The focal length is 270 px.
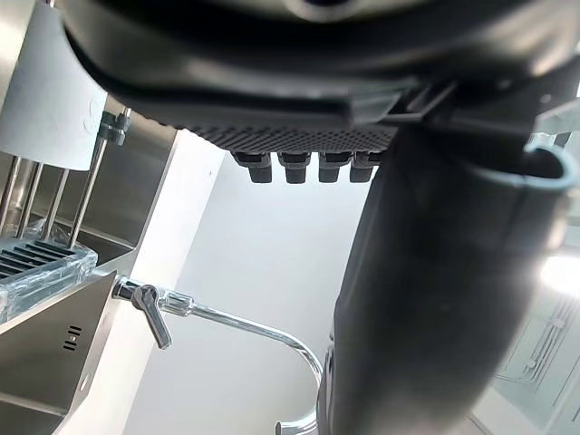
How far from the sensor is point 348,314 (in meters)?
0.06

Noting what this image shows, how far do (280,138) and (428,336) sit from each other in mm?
57

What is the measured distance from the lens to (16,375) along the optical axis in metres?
0.44

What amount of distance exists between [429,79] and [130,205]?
1.795ft

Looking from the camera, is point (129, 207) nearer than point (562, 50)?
No

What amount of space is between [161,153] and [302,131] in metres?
0.51

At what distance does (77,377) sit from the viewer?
462 millimetres

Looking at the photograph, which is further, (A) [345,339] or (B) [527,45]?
(A) [345,339]

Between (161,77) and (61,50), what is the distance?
0.822ft

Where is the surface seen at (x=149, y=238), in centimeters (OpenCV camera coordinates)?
(-33.8, 2.0, 59.0)

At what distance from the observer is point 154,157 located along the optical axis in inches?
18.92

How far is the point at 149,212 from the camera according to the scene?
0.49 m

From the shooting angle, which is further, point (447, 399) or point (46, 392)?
point (46, 392)

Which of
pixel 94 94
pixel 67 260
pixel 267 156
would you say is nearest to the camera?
pixel 267 156

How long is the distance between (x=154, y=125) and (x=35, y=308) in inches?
13.25

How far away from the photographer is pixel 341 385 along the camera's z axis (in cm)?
6.6

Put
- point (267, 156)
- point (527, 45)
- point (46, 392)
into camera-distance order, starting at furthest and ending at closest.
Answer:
point (46, 392) → point (267, 156) → point (527, 45)

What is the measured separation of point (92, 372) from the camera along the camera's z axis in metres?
0.52

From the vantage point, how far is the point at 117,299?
49.5 centimetres

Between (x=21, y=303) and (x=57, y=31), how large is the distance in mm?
230

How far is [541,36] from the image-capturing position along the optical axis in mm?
37

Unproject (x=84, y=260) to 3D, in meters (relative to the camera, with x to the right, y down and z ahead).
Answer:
(-0.281, 0.040, 0.343)

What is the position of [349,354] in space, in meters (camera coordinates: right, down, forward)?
(0.011, 0.029, 0.063)
